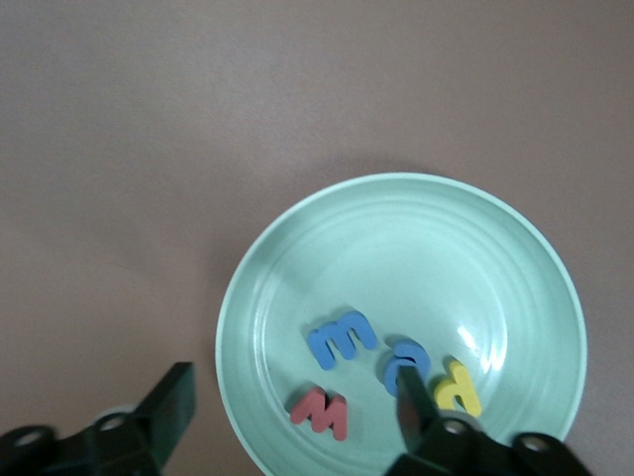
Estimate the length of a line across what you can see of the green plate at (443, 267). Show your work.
Actual span ≈ 19.2 cm
Edges: (216, 355), (572, 286)
Span in pixels = √((572 - 216)² + (355 - 286)²) = 363 px
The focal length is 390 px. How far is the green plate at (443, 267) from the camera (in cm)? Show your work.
Distance from the camera = focal length · actual span / span in pixels = 390 · 19.2 / 363 = 20.6 cm
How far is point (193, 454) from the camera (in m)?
0.244
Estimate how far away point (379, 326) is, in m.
0.230
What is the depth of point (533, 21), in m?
0.216
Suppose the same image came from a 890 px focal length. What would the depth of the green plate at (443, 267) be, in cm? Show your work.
Distance from the camera = focal length · actual span / span in pixels = 890 · 19.2 / 363 = 47.1 cm
